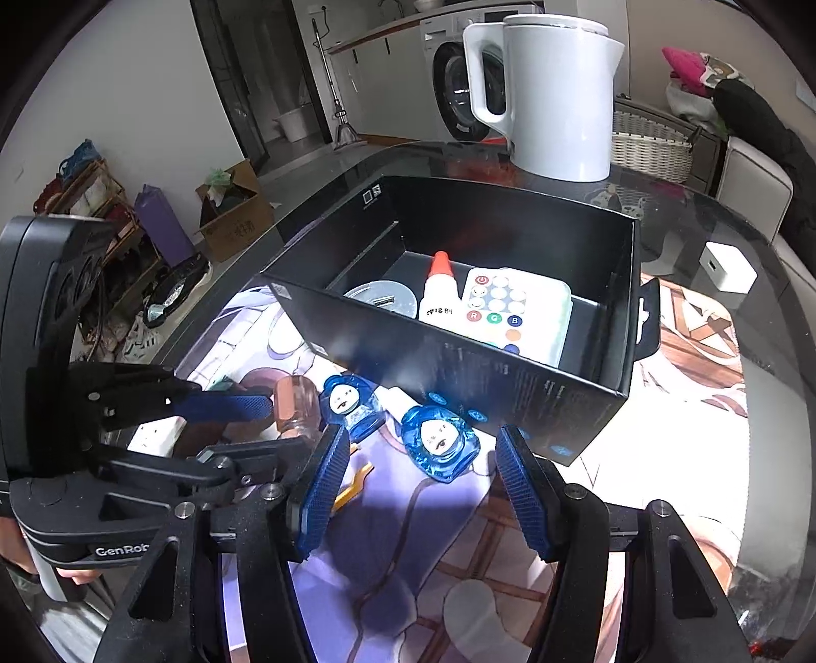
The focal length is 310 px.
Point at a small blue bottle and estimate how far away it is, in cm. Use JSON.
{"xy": [350, 404], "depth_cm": 15.7}
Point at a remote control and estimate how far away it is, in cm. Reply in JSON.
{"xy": [519, 311], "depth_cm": 16.4}
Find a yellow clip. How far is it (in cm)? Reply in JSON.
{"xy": [358, 482], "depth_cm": 14.5}
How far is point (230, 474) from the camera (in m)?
0.101
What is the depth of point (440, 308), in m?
0.179
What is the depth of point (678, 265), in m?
0.208
